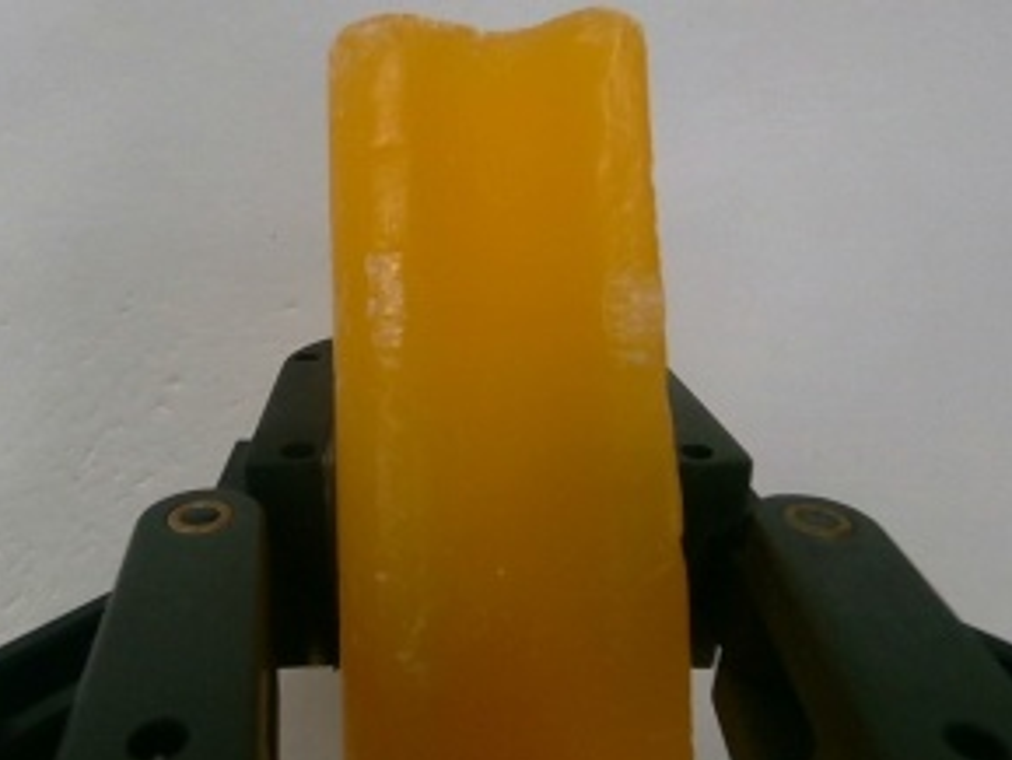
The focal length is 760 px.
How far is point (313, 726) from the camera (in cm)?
10.9
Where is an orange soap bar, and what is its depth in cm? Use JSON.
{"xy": [513, 562], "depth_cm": 7.4}
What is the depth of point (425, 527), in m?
0.074
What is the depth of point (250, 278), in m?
0.134
